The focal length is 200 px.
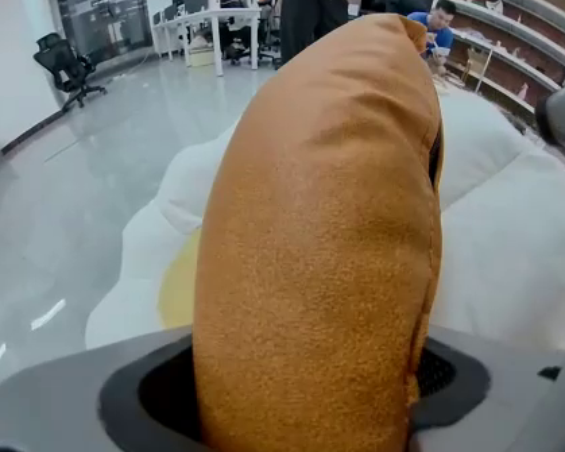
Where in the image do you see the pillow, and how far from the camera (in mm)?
[328,231], 74 mm

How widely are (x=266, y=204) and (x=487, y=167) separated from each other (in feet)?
0.899

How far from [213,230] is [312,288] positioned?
4.7 centimetres

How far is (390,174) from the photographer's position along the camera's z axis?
0.076m

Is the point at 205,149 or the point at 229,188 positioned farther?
the point at 205,149

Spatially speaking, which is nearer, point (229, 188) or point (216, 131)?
point (229, 188)

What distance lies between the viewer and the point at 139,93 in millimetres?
1800

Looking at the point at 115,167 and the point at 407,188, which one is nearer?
the point at 407,188

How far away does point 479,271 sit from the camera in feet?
0.464

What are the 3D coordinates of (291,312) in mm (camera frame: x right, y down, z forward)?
(3, 32, 72)

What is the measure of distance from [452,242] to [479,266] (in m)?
0.041

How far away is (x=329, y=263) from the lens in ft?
0.237

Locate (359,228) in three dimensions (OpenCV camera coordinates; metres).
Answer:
(0.029, 0.001, 0.074)

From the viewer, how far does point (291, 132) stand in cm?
8.0

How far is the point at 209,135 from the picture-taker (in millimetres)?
1131

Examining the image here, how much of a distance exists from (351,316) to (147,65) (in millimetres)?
5104

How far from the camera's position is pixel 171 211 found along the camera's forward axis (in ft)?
1.492

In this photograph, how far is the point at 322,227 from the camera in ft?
0.244
